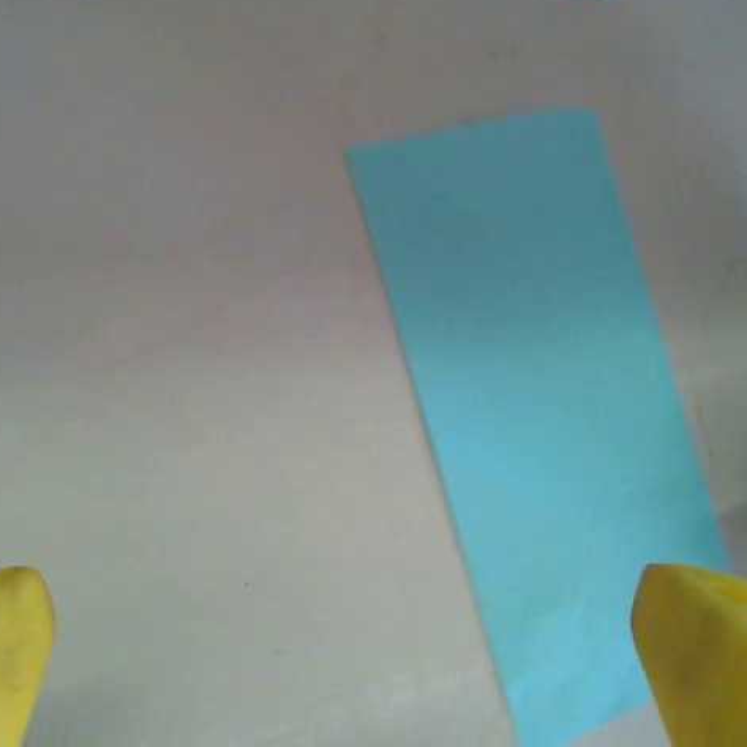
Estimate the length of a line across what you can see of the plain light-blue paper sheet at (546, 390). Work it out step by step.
Actual size ≈ 20.3 cm
Edge pixels: (469, 126), (638, 704)
Size in the image = √((638 - 469)² + (704 - 126)²) = 602 px
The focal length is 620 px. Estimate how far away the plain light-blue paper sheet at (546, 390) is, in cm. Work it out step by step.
Depth = focal length × actual size / size in the image = 620 × 20.3 / 602 = 20.9 cm
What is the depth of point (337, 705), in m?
0.172
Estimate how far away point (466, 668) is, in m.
0.186
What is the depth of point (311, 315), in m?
0.183
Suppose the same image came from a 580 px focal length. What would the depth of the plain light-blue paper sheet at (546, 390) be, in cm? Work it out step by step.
Depth = focal length × actual size / size in the image = 580 × 20.3 / 602 = 19.6 cm
